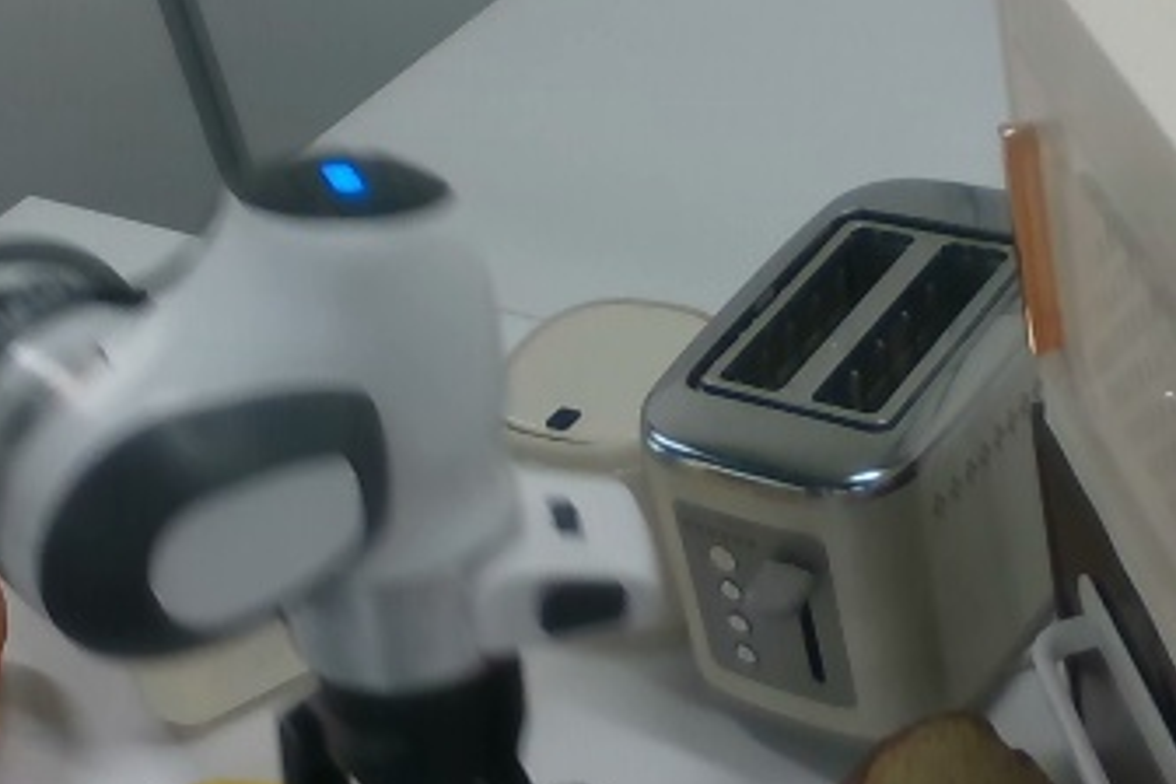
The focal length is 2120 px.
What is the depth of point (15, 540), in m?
0.619
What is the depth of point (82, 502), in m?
0.606
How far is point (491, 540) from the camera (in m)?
0.708
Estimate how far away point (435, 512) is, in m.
0.690
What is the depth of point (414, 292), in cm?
65.2
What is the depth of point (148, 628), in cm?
62.0
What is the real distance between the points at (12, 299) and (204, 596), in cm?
12.3
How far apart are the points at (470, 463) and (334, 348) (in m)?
0.075
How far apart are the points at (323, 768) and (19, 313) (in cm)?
25.8
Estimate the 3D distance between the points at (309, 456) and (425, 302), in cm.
6.2
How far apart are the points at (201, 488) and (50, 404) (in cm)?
5.5
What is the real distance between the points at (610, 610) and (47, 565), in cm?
20.5
